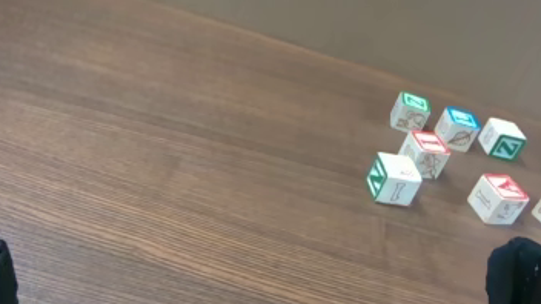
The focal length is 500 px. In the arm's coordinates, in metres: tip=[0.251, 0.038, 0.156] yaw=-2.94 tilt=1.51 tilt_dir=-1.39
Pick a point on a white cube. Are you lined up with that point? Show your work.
White cube: pixel (497, 200)
Going straight down, the gripper lands: below the picture
Error right in the picture ≈ 0.241 m
Error up in the picture ≈ 0.243 m
Picture right, in the arm's axes = (cos(yaw), sin(yaw)) = (cos(-2.94), sin(-2.94)) = (-0.980, -0.200)
Picture up, in the arm's axes = (-sin(yaw), cos(yaw)) = (0.200, -0.980)
Move = error right × picture right + error up × picture up = 0.241 × (-0.980, -0.200) + 0.243 × (0.200, -0.980) = (-0.188, -0.286) m
Goal = tip + move = (0.251, 0.038) + (-0.188, -0.286) = (0.063, -0.248) m
Distance to move = √((-0.188)² + (-0.286)²) = 0.342 m
Lined up (within 0.02 m)? 0.342 ≥ 0.02, so no
